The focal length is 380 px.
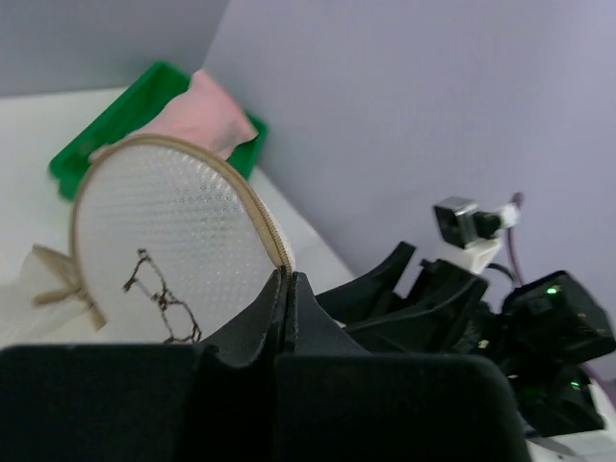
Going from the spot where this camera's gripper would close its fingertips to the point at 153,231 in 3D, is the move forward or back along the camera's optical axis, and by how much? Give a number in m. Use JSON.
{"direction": "forward", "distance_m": 0.046}

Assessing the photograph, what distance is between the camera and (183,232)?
187mm

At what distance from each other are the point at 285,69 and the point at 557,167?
0.504 meters

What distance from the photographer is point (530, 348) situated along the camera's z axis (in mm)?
325

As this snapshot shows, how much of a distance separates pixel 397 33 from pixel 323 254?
413 mm

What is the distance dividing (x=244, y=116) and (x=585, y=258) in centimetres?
65.5

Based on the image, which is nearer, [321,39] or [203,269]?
[203,269]

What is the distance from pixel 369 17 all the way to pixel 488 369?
0.696 m

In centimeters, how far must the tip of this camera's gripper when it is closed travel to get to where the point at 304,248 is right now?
58.8

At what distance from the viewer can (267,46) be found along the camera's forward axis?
0.735 metres

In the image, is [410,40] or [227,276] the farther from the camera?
[410,40]

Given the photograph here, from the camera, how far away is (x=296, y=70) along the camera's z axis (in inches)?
28.37

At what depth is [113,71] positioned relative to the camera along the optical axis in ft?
2.161

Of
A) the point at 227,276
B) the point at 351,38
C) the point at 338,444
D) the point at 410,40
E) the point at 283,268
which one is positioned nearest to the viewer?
the point at 338,444

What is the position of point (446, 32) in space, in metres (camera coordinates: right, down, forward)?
(0.211, -0.305, 0.566)

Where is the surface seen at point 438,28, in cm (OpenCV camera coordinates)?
(20.1, -31.3, 56.9)

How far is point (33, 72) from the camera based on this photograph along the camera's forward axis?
0.556 meters

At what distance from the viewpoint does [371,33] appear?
62.4 centimetres

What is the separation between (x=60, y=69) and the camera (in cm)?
58.2

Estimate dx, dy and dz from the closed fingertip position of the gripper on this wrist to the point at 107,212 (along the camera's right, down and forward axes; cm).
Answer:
(-10.3, -2.9, 5.6)

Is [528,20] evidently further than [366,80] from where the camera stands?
No

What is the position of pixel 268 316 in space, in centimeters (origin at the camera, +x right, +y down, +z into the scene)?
(-1.0, 2.1, 9.7)

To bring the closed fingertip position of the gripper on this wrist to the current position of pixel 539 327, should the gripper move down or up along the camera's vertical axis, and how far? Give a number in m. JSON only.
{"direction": "down", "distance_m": 0.061}

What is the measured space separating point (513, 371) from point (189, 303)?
30.5cm

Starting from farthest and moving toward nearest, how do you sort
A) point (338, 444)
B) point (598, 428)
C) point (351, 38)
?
point (351, 38) → point (598, 428) → point (338, 444)

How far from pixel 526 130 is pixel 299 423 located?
644mm

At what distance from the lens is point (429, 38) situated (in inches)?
22.85
